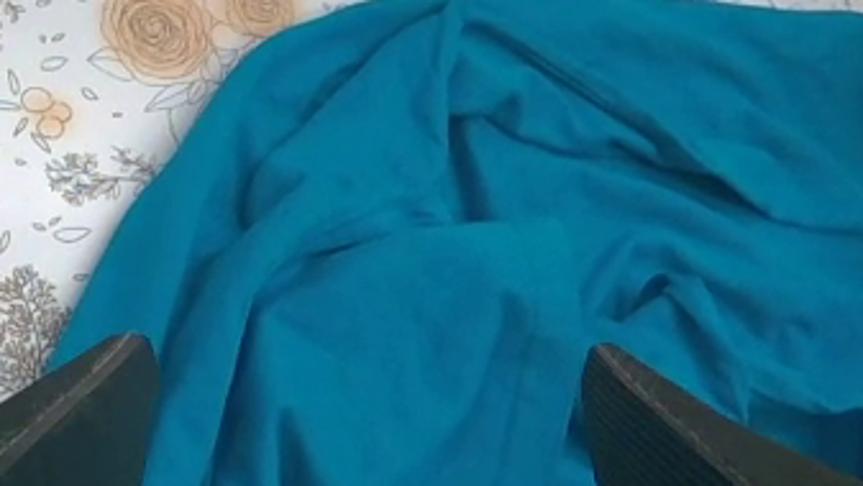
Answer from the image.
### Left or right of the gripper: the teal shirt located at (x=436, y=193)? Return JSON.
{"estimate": "right"}

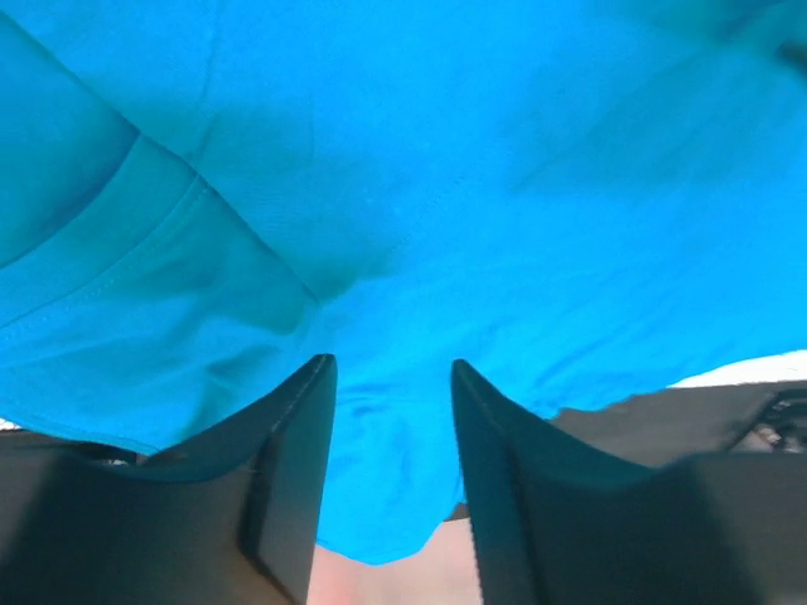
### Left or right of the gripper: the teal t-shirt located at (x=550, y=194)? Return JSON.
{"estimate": "right"}

